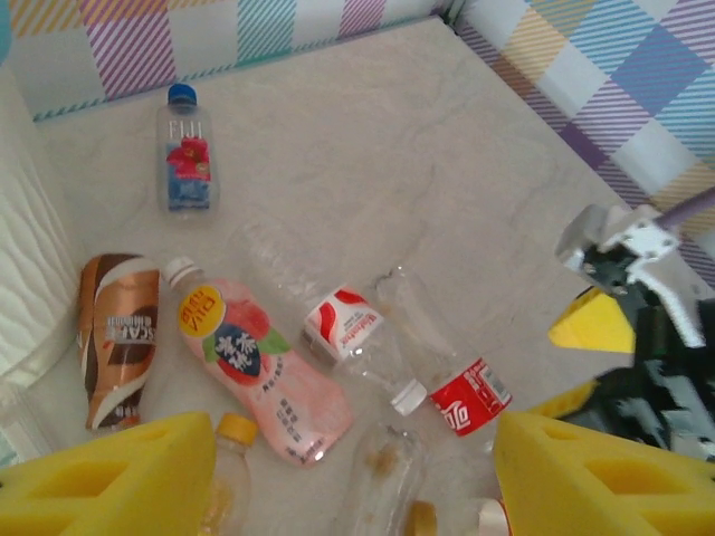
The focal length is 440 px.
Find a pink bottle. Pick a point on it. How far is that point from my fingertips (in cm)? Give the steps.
Where the fingertips would meet: at (354, 435), depth ≈ 9.3 cm
Pink bottle: at (263, 381), depth ≈ 34.4 cm
Ahead = object depth - fingertip depth = 34.4 - 9.3 = 25.1 cm
Right of the fingertips ≈ -7.0 cm
Down from the fingertips ≈ 5.3 cm
Straight-line distance = √(ahead² + right² + down²) = √(25.1² + (-7.0)² + 5.3²) = 26.6 cm
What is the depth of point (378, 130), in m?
0.58
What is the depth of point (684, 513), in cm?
5.7
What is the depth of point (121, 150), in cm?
47.4
